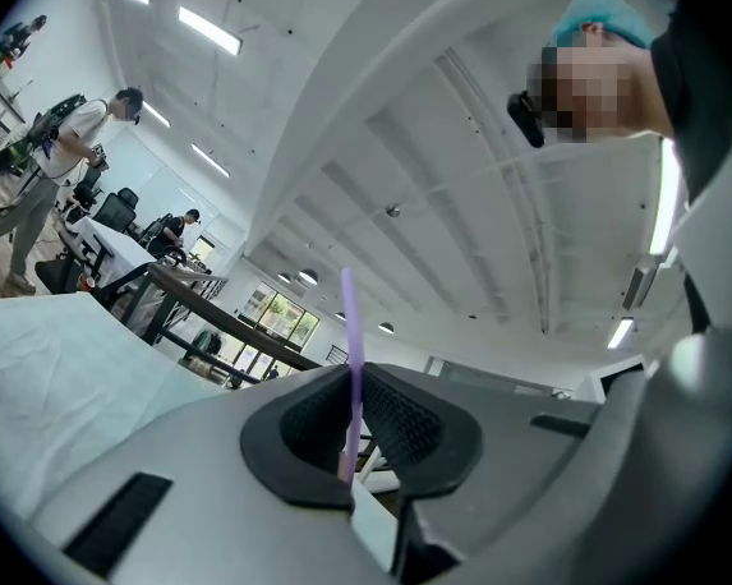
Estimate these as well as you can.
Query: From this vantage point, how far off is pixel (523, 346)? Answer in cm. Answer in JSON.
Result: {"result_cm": 411.2}
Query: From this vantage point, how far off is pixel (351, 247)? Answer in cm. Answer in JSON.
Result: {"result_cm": 490.8}
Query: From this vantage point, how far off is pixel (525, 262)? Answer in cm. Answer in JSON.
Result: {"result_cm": 268.0}
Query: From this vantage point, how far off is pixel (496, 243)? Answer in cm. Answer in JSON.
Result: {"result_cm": 270.7}
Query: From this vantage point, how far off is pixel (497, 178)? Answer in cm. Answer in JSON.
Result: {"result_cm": 174.3}
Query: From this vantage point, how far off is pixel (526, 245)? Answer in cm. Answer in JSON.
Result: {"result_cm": 221.7}
